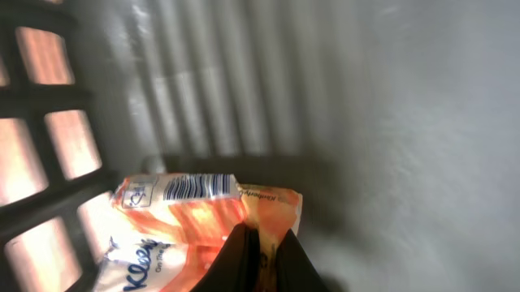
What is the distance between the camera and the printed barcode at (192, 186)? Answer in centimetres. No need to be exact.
10

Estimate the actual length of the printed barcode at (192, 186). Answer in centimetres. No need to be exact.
2

